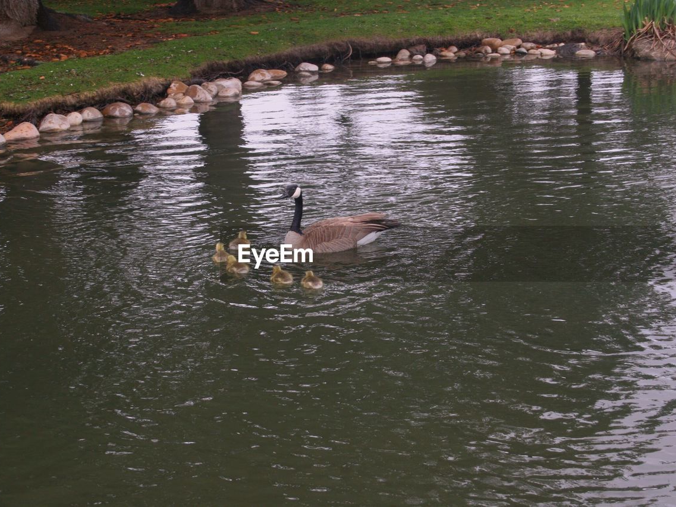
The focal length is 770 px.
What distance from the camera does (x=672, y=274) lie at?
30.0 feet

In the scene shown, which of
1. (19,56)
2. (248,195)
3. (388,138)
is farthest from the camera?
(19,56)

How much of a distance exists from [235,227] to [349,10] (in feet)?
78.3

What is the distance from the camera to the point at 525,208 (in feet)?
38.5

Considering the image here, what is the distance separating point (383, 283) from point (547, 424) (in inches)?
132

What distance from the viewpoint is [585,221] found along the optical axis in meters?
11.0

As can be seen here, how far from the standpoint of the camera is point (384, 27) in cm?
2946

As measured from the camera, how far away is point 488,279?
937 cm

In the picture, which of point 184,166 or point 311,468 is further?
point 184,166

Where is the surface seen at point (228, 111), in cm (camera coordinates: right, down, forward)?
(-302, -390, 2109)

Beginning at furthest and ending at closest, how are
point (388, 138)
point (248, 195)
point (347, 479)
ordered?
1. point (388, 138)
2. point (248, 195)
3. point (347, 479)

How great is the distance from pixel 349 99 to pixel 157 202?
9.62m

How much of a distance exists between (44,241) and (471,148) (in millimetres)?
8248

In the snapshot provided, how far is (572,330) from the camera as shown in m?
7.98

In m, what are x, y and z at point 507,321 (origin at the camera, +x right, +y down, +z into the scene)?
(1.82, 0.73, 8.27)

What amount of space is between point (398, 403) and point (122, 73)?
18333 millimetres

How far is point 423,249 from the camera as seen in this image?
10.4 m

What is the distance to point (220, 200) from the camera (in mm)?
13115

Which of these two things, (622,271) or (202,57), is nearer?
(622,271)

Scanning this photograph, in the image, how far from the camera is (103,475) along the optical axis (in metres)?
6.10

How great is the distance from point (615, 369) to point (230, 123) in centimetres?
1419

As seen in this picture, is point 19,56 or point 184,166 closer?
point 184,166

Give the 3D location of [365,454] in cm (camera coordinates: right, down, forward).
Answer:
(22, 162, 620)
